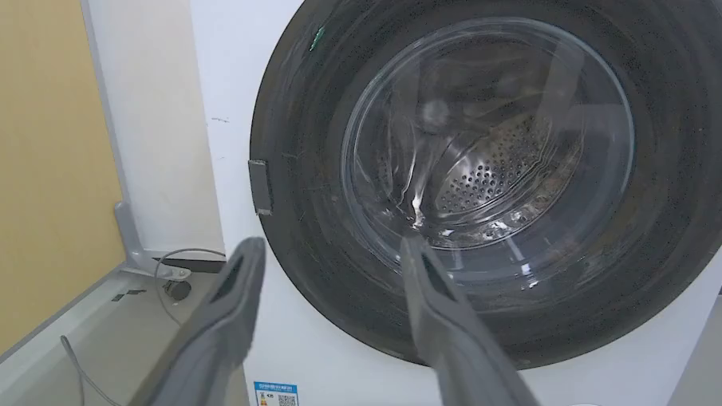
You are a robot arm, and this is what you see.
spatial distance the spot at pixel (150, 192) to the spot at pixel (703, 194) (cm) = 116.3
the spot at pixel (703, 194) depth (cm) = 38.1
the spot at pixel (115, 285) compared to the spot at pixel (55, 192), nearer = spot at pixel (55, 192)
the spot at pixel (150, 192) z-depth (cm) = 108.0
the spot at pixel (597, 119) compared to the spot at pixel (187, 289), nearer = spot at pixel (597, 119)
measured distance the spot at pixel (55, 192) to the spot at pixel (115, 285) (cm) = 34.8
